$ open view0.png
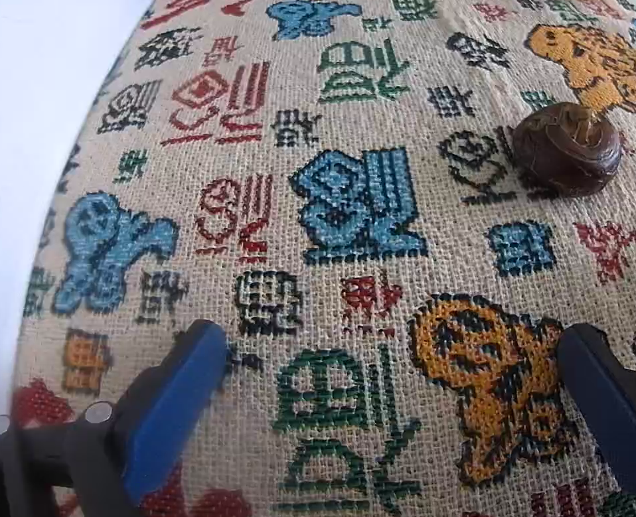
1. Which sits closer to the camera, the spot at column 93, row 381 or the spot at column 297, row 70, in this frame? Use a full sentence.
Weighing the spot at column 93, row 381 against the spot at column 297, row 70 for camera distance, the nearer is the spot at column 93, row 381.
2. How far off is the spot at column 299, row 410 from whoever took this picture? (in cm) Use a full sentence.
From the viewpoint of this photo, the spot at column 299, row 410 is 11.1 centimetres away.
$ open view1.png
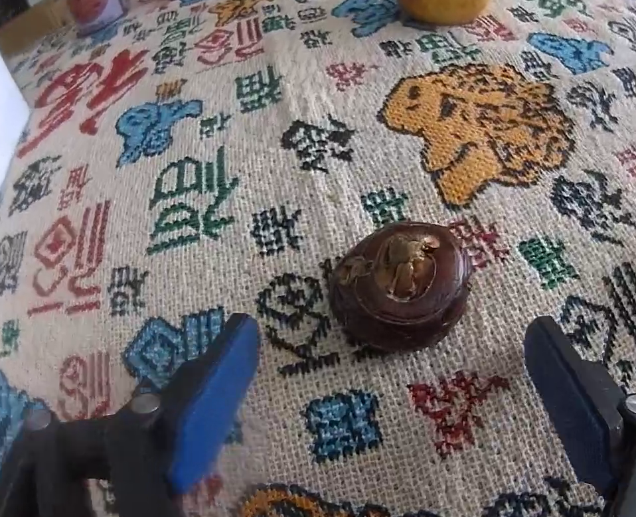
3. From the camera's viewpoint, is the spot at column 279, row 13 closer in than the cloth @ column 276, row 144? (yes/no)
No
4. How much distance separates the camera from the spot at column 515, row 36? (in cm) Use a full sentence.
From where the picture was taken, the spot at column 515, row 36 is about 20.8 centimetres away.
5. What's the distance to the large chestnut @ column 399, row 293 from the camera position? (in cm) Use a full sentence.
Seen from the camera, the large chestnut @ column 399, row 293 lies at a depth of 11.5 centimetres.
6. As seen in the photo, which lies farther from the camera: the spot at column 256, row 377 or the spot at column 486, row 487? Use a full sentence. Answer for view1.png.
Of the pair the spot at column 256, row 377 and the spot at column 486, row 487, the one farther out is the spot at column 256, row 377.
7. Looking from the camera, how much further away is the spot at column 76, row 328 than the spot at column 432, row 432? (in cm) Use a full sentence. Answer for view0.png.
The offset in depth of the spot at column 76, row 328 relative to the spot at column 432, row 432 is 3.1 centimetres.
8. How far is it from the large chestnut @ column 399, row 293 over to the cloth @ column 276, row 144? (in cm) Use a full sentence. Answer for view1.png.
The large chestnut @ column 399, row 293 and the cloth @ column 276, row 144 sit about 10.4 centimetres from each other.
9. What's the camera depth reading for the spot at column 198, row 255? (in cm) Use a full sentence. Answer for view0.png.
Relative to the camera, the spot at column 198, row 255 sits at a depth of 14.1 centimetres.
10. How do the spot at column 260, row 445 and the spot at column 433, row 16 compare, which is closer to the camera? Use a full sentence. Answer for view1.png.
In the depth comparison of the spot at column 260, row 445 and the spot at column 433, row 16, the closer one is the spot at column 260, row 445.
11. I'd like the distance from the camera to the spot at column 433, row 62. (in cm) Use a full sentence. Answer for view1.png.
The spot at column 433, row 62 appears at a camera distance of 20.2 centimetres.
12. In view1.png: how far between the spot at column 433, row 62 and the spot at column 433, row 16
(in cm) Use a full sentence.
The spot at column 433, row 62 and the spot at column 433, row 16 sit about 4.5 centimetres from each other.
